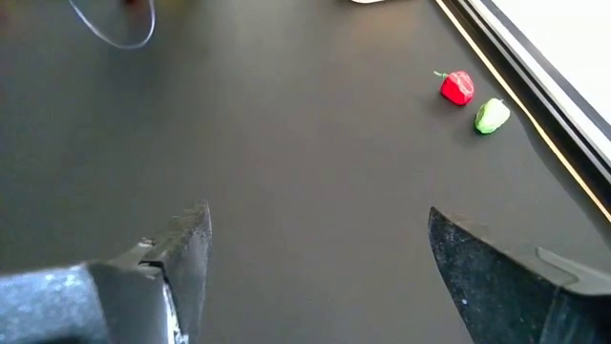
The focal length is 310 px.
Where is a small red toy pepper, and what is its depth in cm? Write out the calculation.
Location: (456, 90)
Opposite edges: (440, 88), (473, 87)
Size in pixels = √((473 - 440)² + (88 - 87)²) = 33 px
Real size ≈ 3.5 cm
Depth = focal length · real size / size in pixels = 310 · 3.5 / 33 = 32.9 cm
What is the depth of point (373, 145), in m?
0.323
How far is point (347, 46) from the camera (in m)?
0.394
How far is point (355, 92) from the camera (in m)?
0.358
